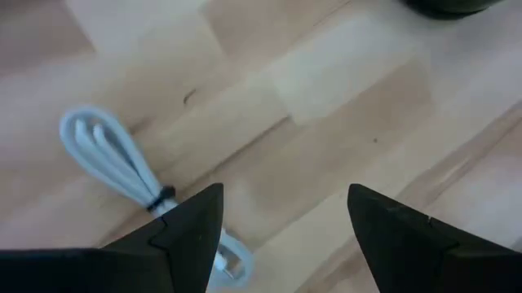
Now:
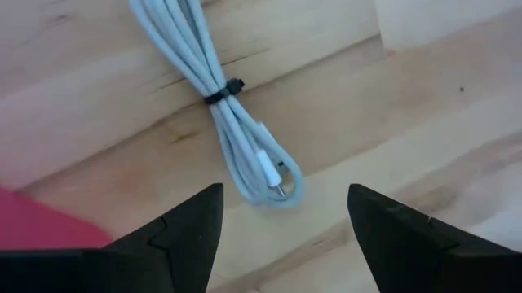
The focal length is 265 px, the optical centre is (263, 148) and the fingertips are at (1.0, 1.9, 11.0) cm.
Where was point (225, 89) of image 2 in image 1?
[159, 196]
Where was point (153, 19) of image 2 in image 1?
[86, 156]
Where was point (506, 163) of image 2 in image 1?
[434, 193]
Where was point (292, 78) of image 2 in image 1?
[223, 169]
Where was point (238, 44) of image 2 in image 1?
[169, 153]
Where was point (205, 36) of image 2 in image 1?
[136, 157]
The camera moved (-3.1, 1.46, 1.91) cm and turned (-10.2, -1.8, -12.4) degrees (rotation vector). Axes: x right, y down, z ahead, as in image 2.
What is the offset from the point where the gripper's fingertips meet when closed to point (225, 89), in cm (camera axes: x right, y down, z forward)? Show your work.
Same point in image 1: (159, 196)
Lens distortion: small
With the camera's turn undone = (159, 196) rotated by (10.2, 1.8, 12.4) degrees = (167, 126)
Shift in x = 167 − 225 = -58 px
Pixels from centre = 167 − 263 = -96 px
Depth = (focal length × move right − pixels from centre × move ahead) ÷ shift = (265 × (-3.1) − (-96) × 1.91) ÷ (-58) = (-821.5 − (-183.36)) ÷ (-58) = -638.14 ÷ (-58) = 11.0 cm
Right of the camera = (x − centre x) × depth ÷ focal length = (225 − 263) × 11.0 ÷ 265 = -1.6 cm
Down from the camera = (y − centre y) × depth ÷ focal length = (89 − 148) × 11.0 ÷ 265 = -2.4 cm
Offset = (right, down, depth) − fingertips = (-1.6, -2.4, 11.0) − (1.0, 1.9, 11.0) = (-2.6, -4.3, 0.0) cm
Would the fingertips close on that exact spot? no
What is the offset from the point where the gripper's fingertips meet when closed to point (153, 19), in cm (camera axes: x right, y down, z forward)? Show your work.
Same point in image 1: (86, 156)
Lens distortion: small
With the camera's turn undone = (86, 156) rotated by (10.2, 1.8, 12.4) degrees = (101, 72)
Shift in y = 72 − 19 = 53 px
Pixels from centre = 72 − 148 = -76 px
Depth = (focal length × move down − pixels from centre × move ahead) ÷ shift = (265 × 1.46 − (-76) × 1.91) ÷ 53 = (386.9 − (-145.16)) ÷ 53 = 532.06 ÷ 53 = 10.0 cm
Right of the camera = (x − centre x) × depth ÷ focal length = (153 − 263) × 10.0 ÷ 265 = -4.2 cm
Down from the camera = (y − centre y) × depth ÷ focal length = (19 − 148) × 10.0 ÷ 265 = -4.9 cm
Offset = (right, down, depth) − fingertips = (-4.2, -4.9, 10.0) − (1.0, 1.9, 11.0) = (-5.2, -6.8, -1.0) cm
Would the fingertips close on that exact spot? no
